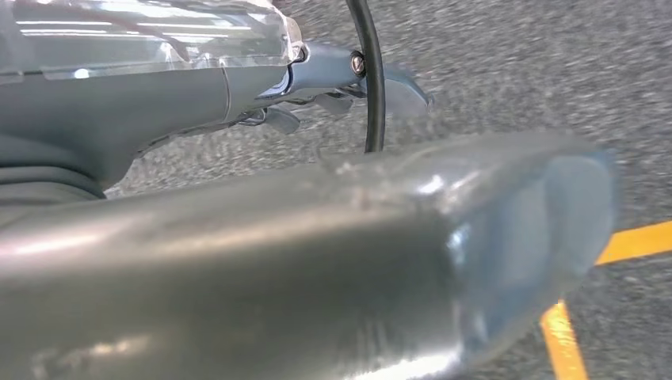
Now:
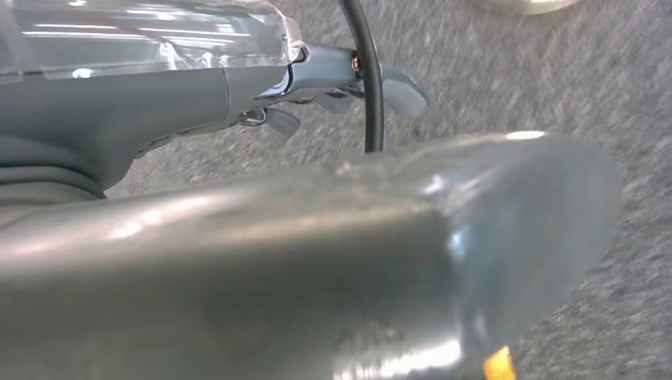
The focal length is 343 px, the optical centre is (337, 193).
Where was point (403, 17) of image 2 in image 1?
out of view
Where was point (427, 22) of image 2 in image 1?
out of view
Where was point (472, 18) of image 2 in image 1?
out of view
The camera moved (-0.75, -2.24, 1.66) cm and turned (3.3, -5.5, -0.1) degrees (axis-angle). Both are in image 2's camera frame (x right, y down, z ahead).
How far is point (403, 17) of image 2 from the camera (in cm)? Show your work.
In image 1: out of view, so can't triangulate
Depth by eye ≈ 72.8 cm
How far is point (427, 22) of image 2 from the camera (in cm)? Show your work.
In image 1: out of view, so can't triangulate
Depth by eye ≈ 70.9 cm
